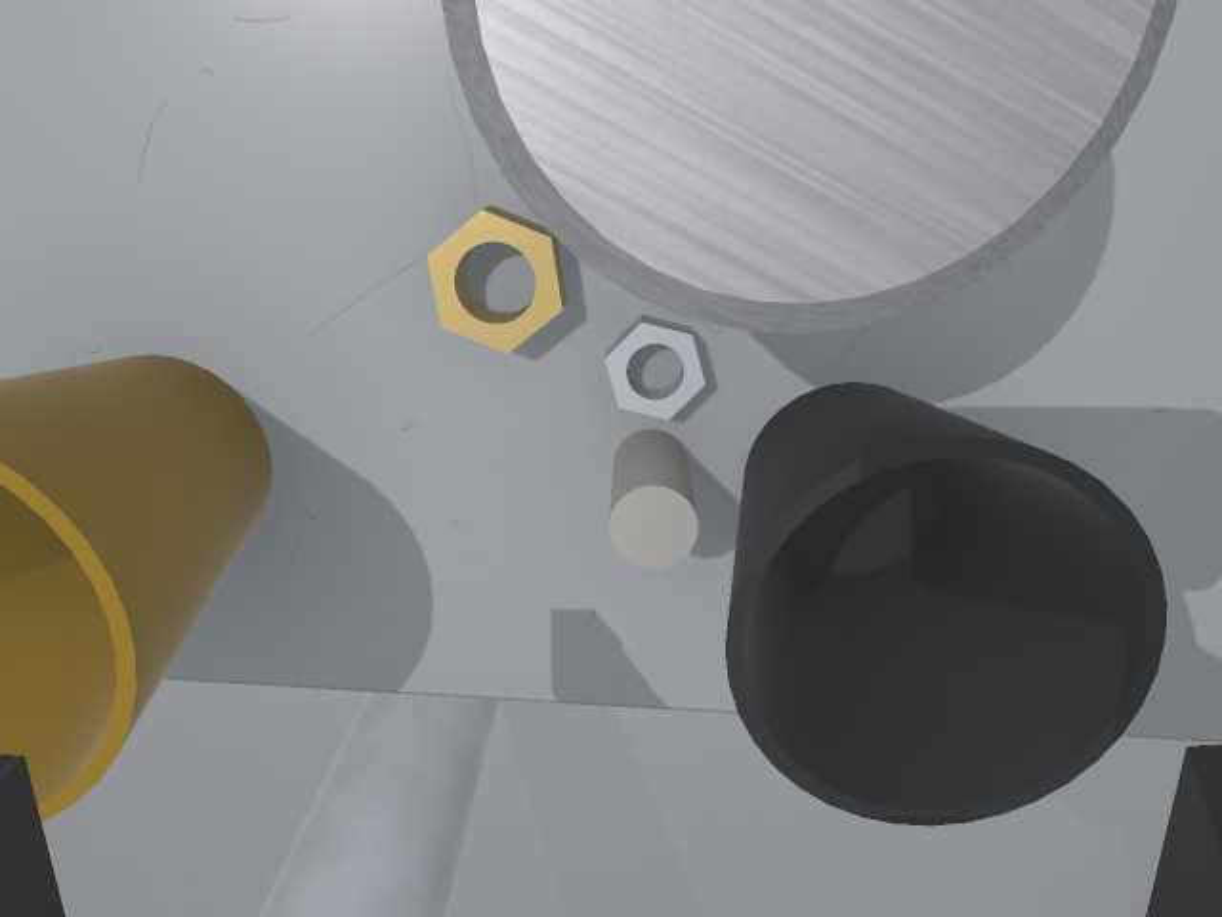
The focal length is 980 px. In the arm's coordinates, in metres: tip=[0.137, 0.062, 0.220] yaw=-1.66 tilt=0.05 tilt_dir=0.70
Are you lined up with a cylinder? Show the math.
Cylinder: pixel (652, 501)
Going straight down, the gripper lands at: (626, 430)
Error right in the image ≈ 0.005 m
Error up in the image ≈ -0.003 m
Image right, in the arm's axes = (cos(yaw), sin(yaw)) = (cos(-1.66), sin(-1.66)) = (-0.089, -0.996)
Image up, in the arm's axes = (-sin(yaw), cos(yaw)) = (0.996, -0.089)
Move = error right × image right + error up × image up = 0.005 × (-0.089, -0.996) + (-0.003) × (0.996, -0.089) = (-0.003, -0.005) m
New position = tip + move = (0.137, 0.062) + (-0.003, -0.005) = (0.134, 0.057) m
Length of the move = √((-0.003)² + (-0.005)²) = 0.006 m
Lined up (within 0.02 m)? 0.006 < 0.02, so yes
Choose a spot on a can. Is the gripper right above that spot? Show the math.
Can: pixel (800, 138)
Going straight down, the gripper lands at: (626, 430)
Error right in the image ≈ 0.018 m
Error up in the image ≈ 0.064 m
Image right, in the arm's axes = (cos(yaw), sin(yaw)) = (cos(-1.66), sin(-1.66)) = (-0.089, -0.996)
Image up, in the arm's axes = (-sin(yaw), cos(yaw)) = (0.996, -0.089)
Move = error right × image right + error up × image up = 0.018 × (-0.089, -0.996) + 0.064 × (0.996, -0.089) = (0.062, -0.024) m
New position = tip + move = (0.137, 0.062) + (0.062, -0.024) = (0.199, 0.038) m
Length of the move = √(0.062² + (-0.024)²) = 0.066 m
Lined up (within 0.02 m)? 0.066 ≥ 0.02, so no
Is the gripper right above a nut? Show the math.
Nut: pixel (653, 396)
Going straight down, the gripper lands at: (626, 430)
Error right in the image ≈ 0.006 m
Error up in the image ≈ 0.010 m
Image right, in the arm's axes = (cos(yaw), sin(yaw)) = (cos(-1.66), sin(-1.66)) = (-0.089, -0.996)
Image up, in the arm's axes = (-sin(yaw), cos(yaw)) = (0.996, -0.089)
Move = error right × image right + error up × image up = 0.006 × (-0.089, -0.996) + 0.010 × (0.996, -0.089) = (0.009, -0.007) m
New position = tip + move = (0.137, 0.062) + (0.009, -0.007) = (0.146, 0.055) m
Length of the move = √(0.009² + (-0.007)²) = 0.011 m
Lined up (within 0.02 m)? 0.011 < 0.02, so yes
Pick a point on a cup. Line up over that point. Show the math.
Cup: pixel (932, 610)
Going straight down, the gripper lands at: (626, 430)
Error right in the image ≈ 0.065 m
Error up in the image ≈ -0.032 m
Image right, in the arm's axes = (cos(yaw), sin(yaw)) = (cos(-1.66), sin(-1.66)) = (-0.089, -0.996)
Image up, in the arm's axes = (-sin(yaw), cos(yaw)) = (0.996, -0.089)
Move = error right × image right + error up × image up = 0.065 × (-0.089, -0.996) + (-0.032) × (0.996, -0.089) = (-0.038, -0.062) m
New position = tip + move = (0.137, 0.062) + (-0.038, -0.062) = (0.099, 0.000) m
Length of the move = √((-0.038)² + (-0.062)²) = 0.073 m
Lined up before the move (within 0.02 m)? 0.073 ≥ 0.02, so no
